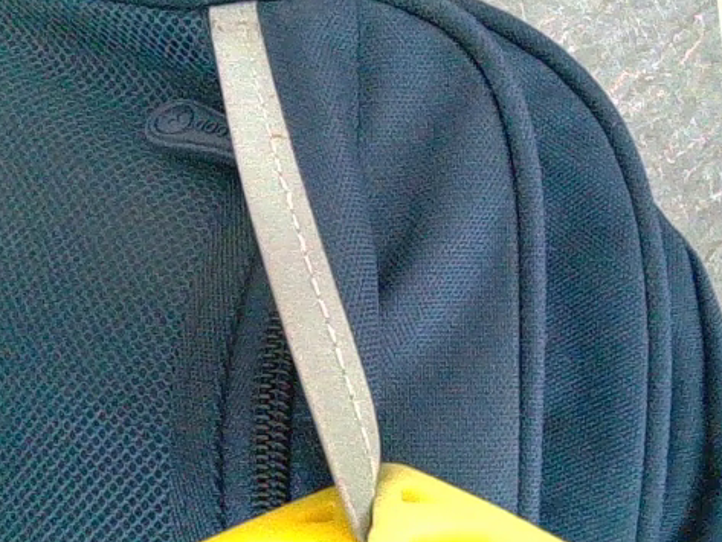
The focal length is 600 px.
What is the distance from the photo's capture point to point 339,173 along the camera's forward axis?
9.8 centimetres

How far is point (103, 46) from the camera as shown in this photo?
0.115m

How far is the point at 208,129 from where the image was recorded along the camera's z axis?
0.361 ft

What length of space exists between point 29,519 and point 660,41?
2.141 feet

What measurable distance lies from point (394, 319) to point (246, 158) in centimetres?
3.9

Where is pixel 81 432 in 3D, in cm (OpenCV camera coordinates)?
(-4.9, 2.8, 10.4)

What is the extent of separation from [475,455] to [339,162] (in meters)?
0.056

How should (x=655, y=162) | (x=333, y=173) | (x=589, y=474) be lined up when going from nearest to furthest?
(x=333, y=173), (x=589, y=474), (x=655, y=162)

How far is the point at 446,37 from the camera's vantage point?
12.2 centimetres

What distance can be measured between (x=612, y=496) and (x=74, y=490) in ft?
0.335

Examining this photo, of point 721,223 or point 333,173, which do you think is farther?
point 721,223

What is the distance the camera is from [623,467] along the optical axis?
12.0 centimetres

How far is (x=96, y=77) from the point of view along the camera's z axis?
116mm

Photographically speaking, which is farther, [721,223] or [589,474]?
[721,223]

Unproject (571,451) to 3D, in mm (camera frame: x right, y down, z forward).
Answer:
(44, 37, 124)

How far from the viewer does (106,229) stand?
110 mm

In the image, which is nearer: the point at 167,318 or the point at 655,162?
the point at 167,318

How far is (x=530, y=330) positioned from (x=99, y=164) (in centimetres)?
8.8

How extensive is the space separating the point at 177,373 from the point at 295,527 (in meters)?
0.042

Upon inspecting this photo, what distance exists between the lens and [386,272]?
108mm

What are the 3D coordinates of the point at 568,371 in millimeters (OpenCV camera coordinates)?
(44, 21, 127)

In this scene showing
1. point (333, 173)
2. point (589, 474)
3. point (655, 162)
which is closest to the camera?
point (333, 173)

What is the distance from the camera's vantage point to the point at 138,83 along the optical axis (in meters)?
0.115
